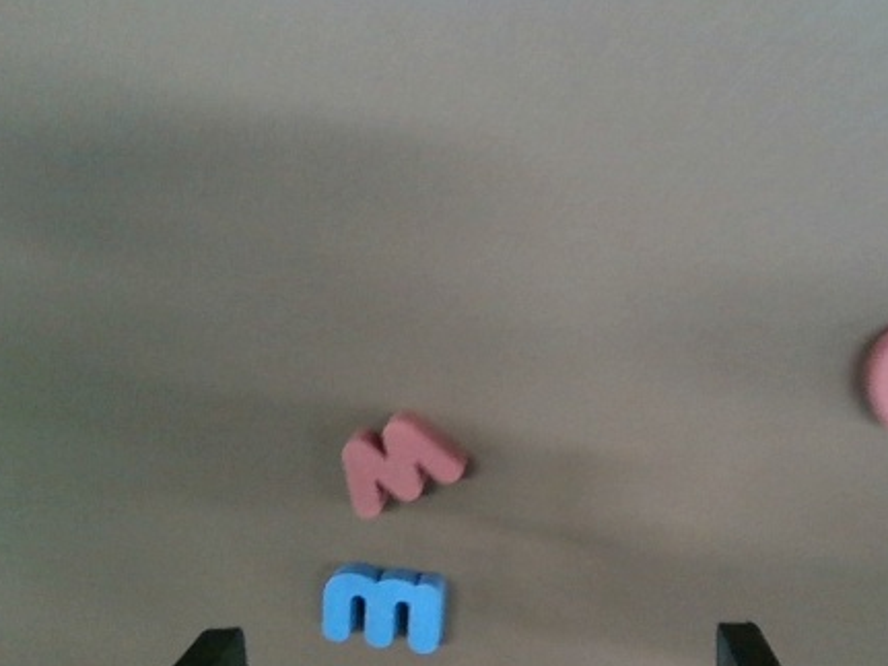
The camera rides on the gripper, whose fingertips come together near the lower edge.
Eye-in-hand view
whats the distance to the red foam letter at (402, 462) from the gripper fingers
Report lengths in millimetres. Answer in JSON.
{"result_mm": 75}
